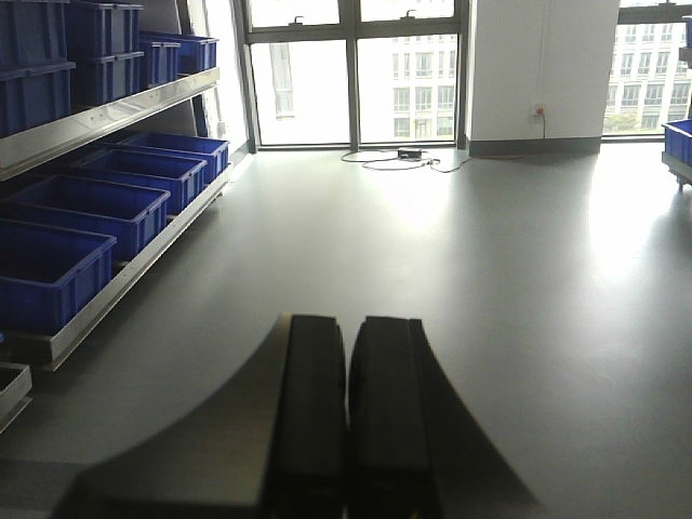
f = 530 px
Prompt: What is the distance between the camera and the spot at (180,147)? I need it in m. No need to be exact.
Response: roughly 3.07 metres

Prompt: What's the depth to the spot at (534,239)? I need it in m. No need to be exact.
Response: roughly 2.59 metres

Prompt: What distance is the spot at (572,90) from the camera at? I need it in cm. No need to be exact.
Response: roughly 341 centimetres

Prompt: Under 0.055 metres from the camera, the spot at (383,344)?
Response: no

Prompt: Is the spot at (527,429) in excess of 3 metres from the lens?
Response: no

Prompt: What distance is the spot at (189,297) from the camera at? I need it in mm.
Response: roughly 2091 millimetres

